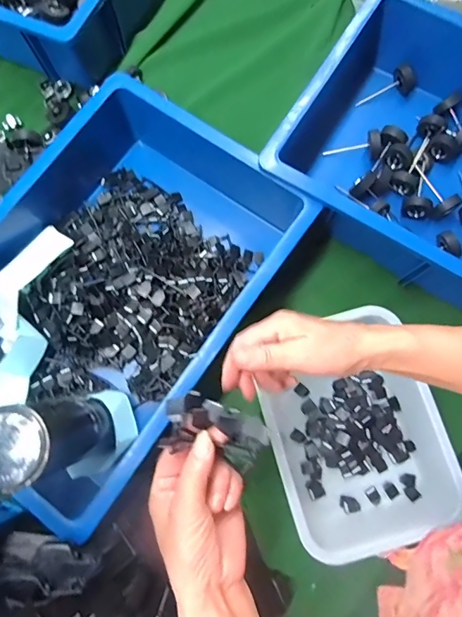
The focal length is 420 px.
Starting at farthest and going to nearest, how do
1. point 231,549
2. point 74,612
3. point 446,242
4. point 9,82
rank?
point 9,82
point 446,242
point 74,612
point 231,549

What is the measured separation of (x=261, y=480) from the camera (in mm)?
514

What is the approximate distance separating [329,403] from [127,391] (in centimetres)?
25.8

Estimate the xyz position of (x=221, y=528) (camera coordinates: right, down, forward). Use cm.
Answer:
(-0.7, 16.7, 32.2)

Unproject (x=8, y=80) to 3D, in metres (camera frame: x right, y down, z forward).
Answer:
(-0.356, -0.365, 0.647)

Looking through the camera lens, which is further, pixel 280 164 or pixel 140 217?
pixel 140 217

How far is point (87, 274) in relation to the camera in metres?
0.533

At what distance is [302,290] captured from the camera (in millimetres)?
676

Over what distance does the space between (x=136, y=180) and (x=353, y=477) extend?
0.487m

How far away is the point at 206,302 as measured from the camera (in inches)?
20.81

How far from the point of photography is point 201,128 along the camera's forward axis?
1.645 ft

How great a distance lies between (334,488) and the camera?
0.515 meters

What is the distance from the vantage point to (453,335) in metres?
0.335

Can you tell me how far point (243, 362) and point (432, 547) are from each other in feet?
0.745

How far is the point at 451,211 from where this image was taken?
1.847ft

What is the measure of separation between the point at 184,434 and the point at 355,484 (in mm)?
289

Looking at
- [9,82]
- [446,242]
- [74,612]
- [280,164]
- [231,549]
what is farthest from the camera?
[9,82]

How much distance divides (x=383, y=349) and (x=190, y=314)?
261 millimetres

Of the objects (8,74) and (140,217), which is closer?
(140,217)

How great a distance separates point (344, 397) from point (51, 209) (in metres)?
0.464

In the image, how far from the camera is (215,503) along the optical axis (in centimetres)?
31.8

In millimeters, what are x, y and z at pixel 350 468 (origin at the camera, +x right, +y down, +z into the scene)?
(144, 193, 513)

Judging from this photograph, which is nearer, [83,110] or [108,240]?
[83,110]
